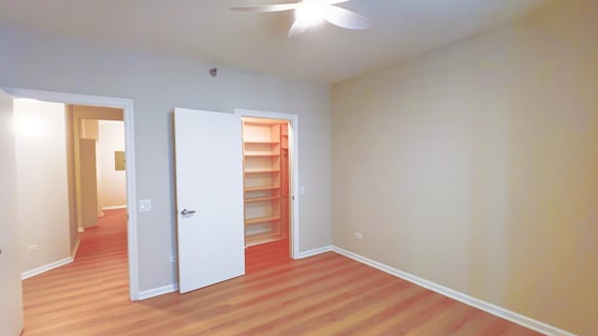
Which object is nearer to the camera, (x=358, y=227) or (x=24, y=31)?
(x=24, y=31)

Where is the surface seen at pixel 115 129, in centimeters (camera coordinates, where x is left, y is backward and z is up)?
(594, -854, 124)

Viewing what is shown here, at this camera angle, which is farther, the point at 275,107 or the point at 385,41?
the point at 275,107

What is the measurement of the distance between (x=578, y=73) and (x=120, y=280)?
16.5 feet

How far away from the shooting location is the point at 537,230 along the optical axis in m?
2.46

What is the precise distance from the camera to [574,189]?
227 centimetres

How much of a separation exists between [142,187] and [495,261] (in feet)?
12.0

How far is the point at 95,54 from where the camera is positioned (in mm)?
2650

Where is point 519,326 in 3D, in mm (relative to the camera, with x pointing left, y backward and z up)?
(-1943, -2492, -1411)

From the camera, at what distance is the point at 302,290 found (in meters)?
3.12

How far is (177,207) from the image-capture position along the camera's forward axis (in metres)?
3.00

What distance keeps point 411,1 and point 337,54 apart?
1098 millimetres

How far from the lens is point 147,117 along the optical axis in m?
2.92

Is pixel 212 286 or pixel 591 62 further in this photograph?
pixel 212 286

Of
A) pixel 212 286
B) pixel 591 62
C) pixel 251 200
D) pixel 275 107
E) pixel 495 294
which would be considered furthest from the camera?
pixel 251 200

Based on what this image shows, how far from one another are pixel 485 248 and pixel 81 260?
5381 mm

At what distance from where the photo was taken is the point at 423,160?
327 centimetres

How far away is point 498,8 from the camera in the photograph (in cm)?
231

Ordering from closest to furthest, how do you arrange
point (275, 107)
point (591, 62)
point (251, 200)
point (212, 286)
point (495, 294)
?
point (591, 62) < point (495, 294) < point (212, 286) < point (275, 107) < point (251, 200)

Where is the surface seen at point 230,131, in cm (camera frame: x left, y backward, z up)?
(87, -338, 45)

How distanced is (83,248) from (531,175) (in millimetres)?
6328

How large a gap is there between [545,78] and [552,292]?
5.88ft

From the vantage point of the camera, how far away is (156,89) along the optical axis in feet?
9.77
